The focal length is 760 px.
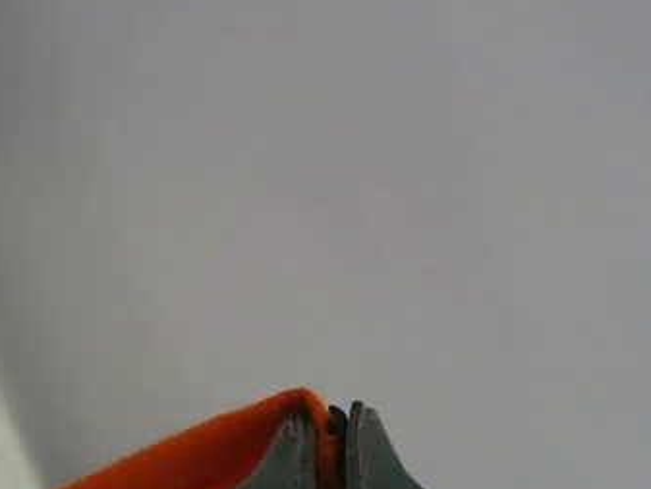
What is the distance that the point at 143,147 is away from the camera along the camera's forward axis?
30.51 inches

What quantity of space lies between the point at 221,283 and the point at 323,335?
0.118 meters

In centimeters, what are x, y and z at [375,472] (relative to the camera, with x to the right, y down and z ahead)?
(0.7, 3.1, 10.0)

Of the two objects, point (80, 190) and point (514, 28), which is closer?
point (514, 28)

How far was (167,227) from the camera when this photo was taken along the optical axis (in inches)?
30.85

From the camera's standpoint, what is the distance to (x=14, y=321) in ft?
2.689

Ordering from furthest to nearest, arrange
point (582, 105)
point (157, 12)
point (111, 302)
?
point (111, 302), point (157, 12), point (582, 105)

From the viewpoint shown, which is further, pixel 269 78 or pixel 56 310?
pixel 56 310

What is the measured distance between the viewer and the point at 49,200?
31.37 inches

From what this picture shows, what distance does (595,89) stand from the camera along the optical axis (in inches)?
27.63

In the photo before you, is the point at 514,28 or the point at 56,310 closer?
the point at 514,28

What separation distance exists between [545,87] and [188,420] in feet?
1.632

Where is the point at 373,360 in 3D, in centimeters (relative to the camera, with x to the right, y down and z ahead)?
(5.0, 12.0, 77.4)

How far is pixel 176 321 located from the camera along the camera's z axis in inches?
31.42

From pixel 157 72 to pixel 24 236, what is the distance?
225mm

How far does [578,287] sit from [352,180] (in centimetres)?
24.2

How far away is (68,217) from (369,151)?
0.320 meters

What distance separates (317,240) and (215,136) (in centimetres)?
14.3

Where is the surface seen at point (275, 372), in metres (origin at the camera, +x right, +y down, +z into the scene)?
(-0.053, 0.135, 0.792)

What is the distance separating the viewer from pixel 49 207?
0.798 metres

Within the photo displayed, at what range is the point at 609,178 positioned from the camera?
2.329 ft

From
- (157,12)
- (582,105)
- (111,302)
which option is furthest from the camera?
(111,302)

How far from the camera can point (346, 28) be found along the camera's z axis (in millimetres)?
729
